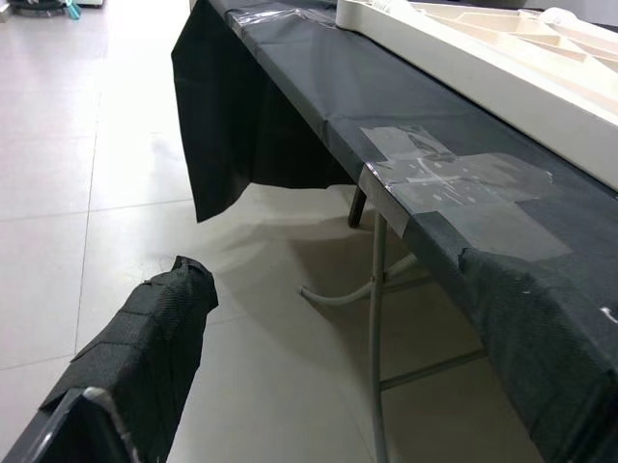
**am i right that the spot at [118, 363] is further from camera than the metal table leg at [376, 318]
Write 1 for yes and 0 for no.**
0

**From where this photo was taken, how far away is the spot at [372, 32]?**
518mm.

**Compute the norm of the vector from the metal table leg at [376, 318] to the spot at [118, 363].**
681mm.

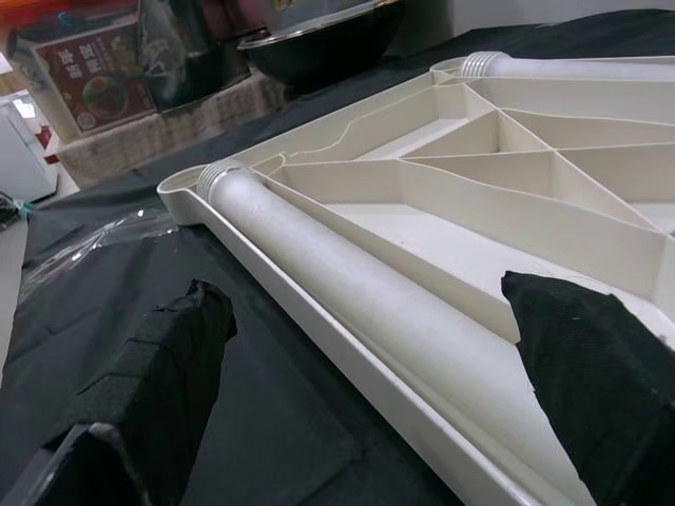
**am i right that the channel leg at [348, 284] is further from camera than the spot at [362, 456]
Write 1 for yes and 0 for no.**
1

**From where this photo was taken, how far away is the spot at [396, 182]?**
304mm.

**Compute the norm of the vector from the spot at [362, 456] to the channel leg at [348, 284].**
70mm.

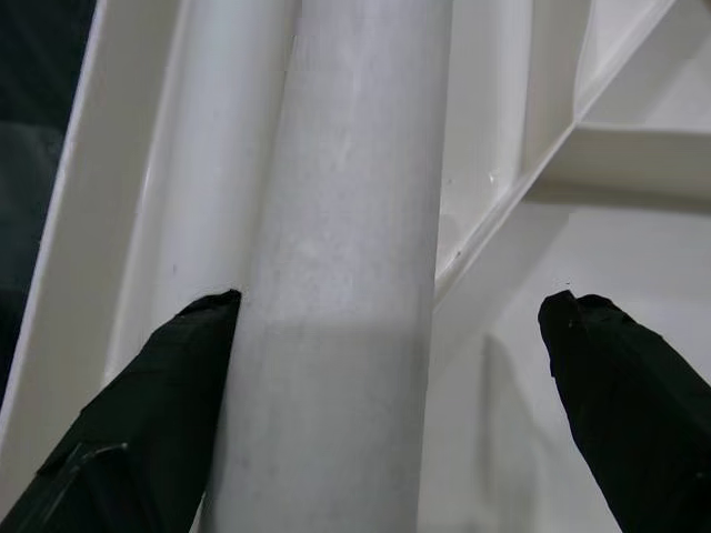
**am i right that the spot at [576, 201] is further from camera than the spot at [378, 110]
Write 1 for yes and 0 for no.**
1

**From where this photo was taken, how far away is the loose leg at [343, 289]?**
75mm.

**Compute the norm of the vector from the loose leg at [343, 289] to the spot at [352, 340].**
9mm.

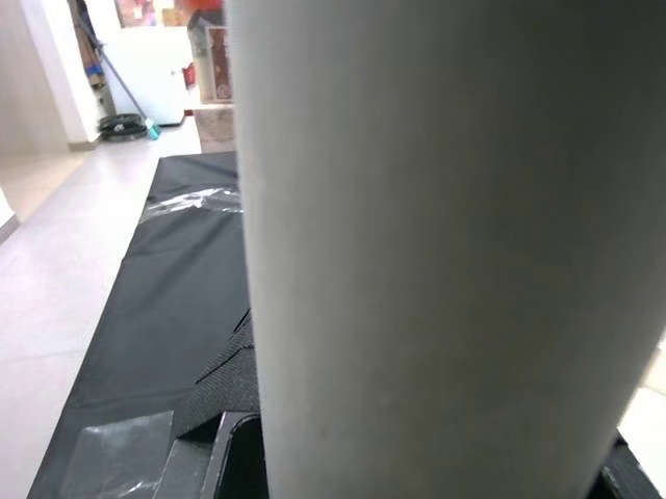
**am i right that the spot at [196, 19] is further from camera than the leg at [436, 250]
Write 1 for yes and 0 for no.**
1

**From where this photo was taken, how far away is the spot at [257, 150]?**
48mm.

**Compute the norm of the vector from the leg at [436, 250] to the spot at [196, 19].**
1266mm.

